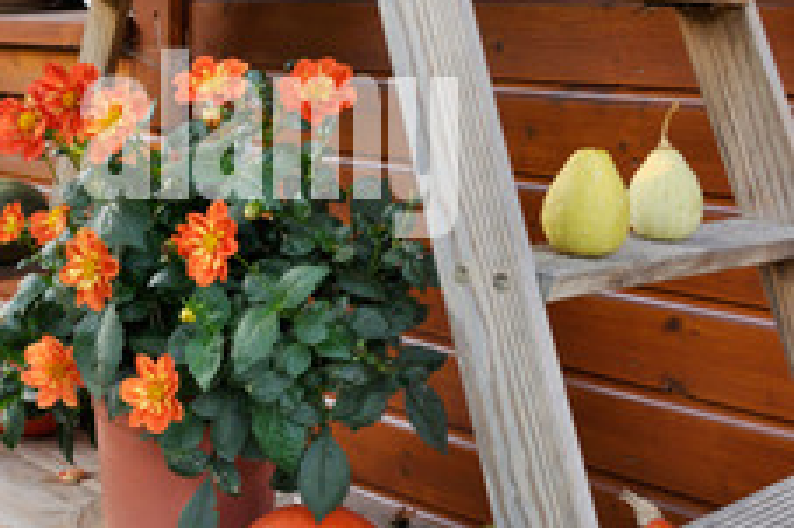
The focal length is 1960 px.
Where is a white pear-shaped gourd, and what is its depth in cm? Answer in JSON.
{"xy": [666, 194], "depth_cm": 205.8}
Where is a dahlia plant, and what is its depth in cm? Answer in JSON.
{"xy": [201, 288], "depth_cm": 230.0}
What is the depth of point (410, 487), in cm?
288.9
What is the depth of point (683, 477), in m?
2.529
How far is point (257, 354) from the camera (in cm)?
219.8
